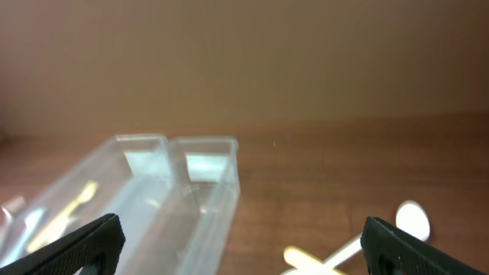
Would the gripper still be short of the container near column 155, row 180 after advancing 20 cm in the direction it points? True or false?

true

Tell me whether the container is left or right of the end effector.

left

